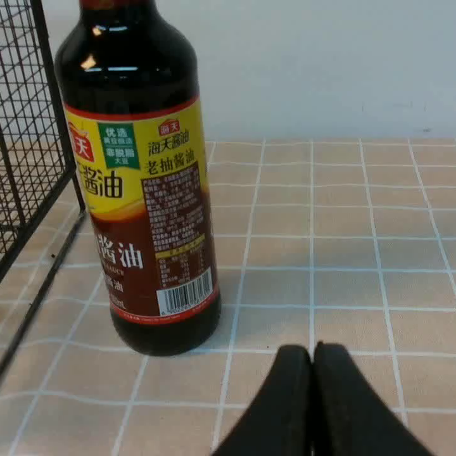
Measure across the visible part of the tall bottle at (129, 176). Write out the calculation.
Physical size ≈ 5.7 cm
Opposite edges: (79, 182), (207, 169)
Apparent size = √((207 − 79)² + (182 − 169)²) = 129 px
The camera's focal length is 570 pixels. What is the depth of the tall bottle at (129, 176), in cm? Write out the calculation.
Distance = focal length × physical size / apparent size = 570 × 5.7 / 129 = 25.2 cm
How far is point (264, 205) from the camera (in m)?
0.477
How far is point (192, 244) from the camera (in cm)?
28.3
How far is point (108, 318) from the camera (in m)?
0.363
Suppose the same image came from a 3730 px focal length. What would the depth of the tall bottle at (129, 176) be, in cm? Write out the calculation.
Distance = focal length × physical size / apparent size = 3730 × 5.7 / 129 = 164.8 cm
